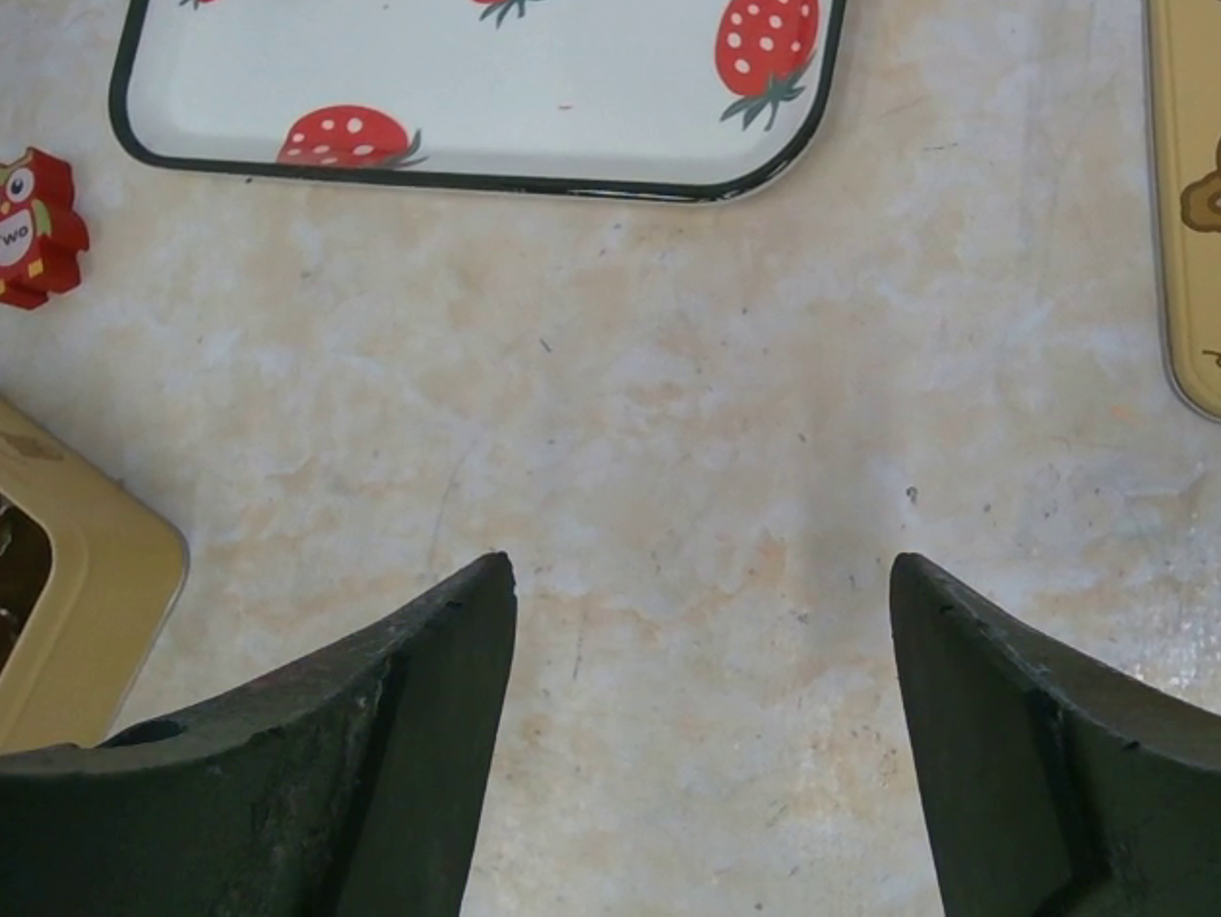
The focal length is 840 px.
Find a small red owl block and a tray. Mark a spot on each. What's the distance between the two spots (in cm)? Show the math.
Small red owl block: pixel (31, 239), depth ≈ 40.2 cm
Tray: pixel (607, 92), depth ≈ 34.4 cm
Difference across the image ≈ 29.2 cm
Depth difference = 40.2 − 34.4 = 5.8 cm
Total distance = √(difference across the image² + depth difference²) = √(29.2² + 5.8²) = 29.8 cm
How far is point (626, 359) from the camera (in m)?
0.331
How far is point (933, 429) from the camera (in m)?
0.296
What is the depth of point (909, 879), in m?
0.280
